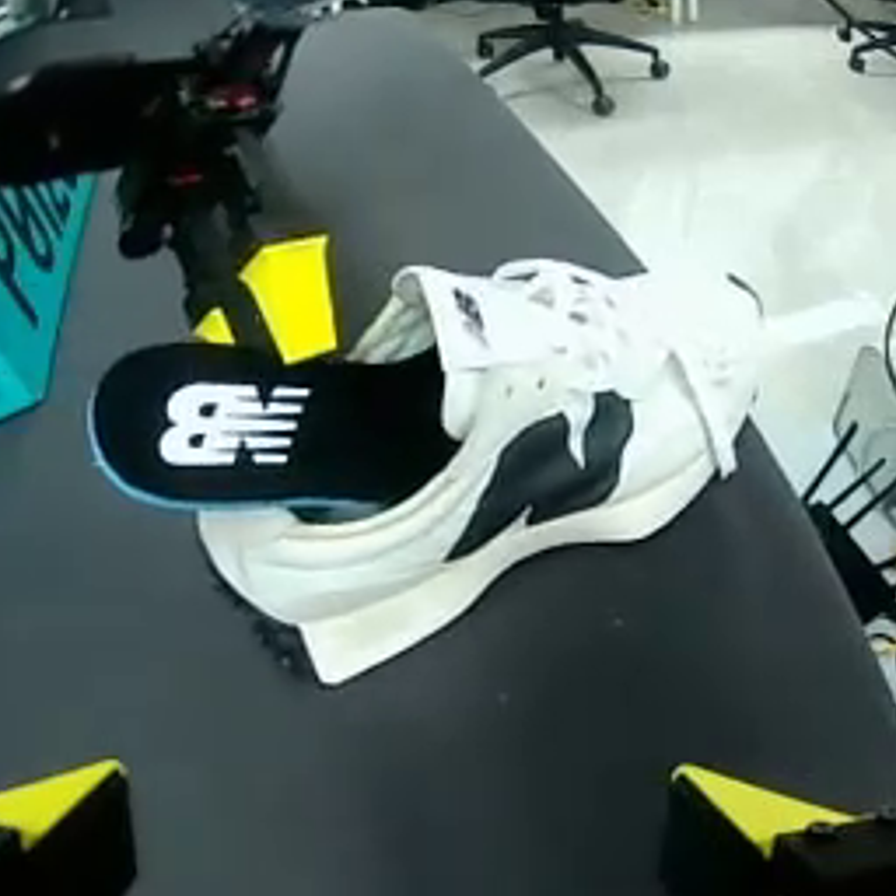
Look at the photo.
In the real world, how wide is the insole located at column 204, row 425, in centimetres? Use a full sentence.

The true width of the insole located at column 204, row 425 is 5.1 cm.

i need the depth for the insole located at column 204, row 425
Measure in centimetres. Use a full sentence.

The distance from the camera to the insole located at column 204, row 425 is 23.0 cm.

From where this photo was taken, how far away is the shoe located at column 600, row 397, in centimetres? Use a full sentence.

The shoe located at column 600, row 397 appears at a camera distance of 28.1 cm.

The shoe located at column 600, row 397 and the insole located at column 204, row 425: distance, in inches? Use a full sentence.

A string stretched from the shoe located at column 600, row 397 to the insole located at column 204, row 425 would measure 6.0 in.

